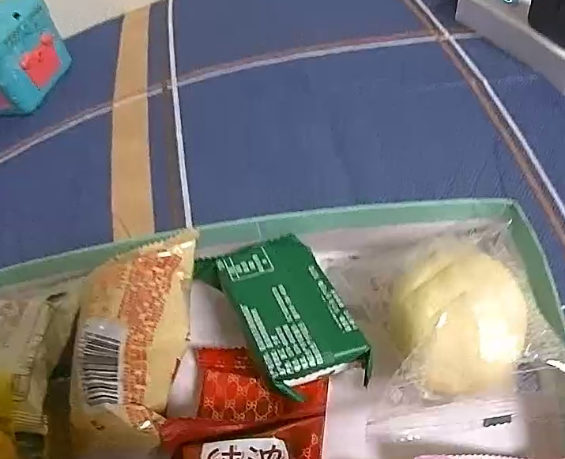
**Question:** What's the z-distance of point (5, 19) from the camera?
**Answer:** 309 millimetres.

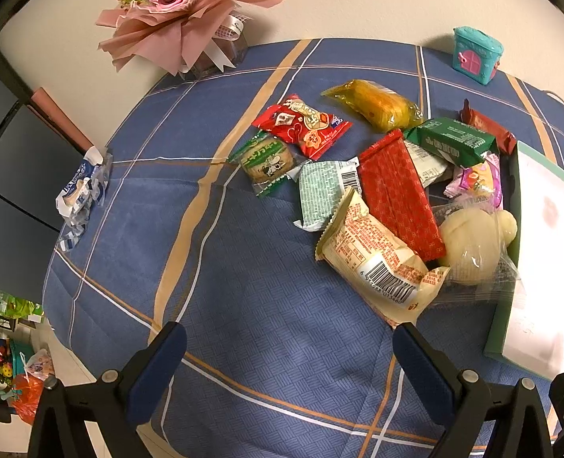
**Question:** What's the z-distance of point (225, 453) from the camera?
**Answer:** 140 millimetres.

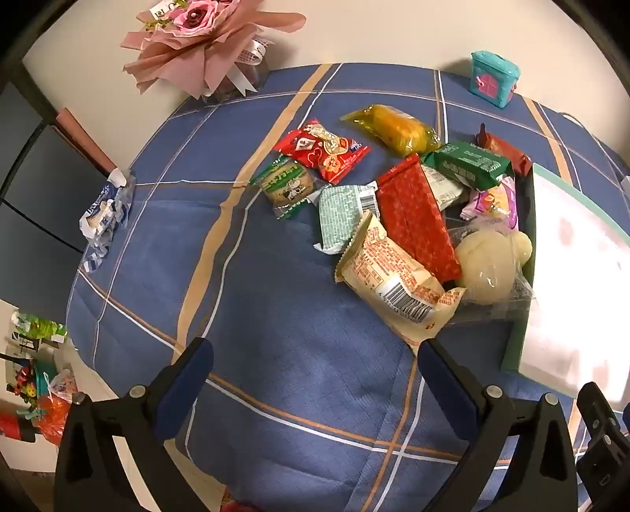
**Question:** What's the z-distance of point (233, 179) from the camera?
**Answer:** 285 millimetres.

